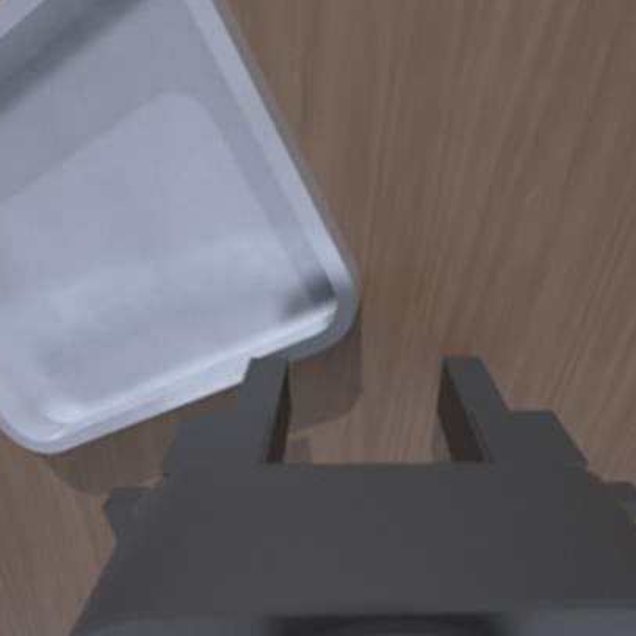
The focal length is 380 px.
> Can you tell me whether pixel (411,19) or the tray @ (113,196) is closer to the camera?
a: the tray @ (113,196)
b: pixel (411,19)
b
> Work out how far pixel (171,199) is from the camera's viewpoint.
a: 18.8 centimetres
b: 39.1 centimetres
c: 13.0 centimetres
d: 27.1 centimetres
c
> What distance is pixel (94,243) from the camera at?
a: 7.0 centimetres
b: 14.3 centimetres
b
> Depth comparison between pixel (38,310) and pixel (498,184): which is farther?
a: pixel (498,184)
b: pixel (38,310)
b
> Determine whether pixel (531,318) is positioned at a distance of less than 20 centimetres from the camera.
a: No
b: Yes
b
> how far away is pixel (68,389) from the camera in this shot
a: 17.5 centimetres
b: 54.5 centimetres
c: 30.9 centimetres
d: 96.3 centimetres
a
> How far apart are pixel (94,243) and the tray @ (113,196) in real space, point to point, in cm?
2.0 centimetres
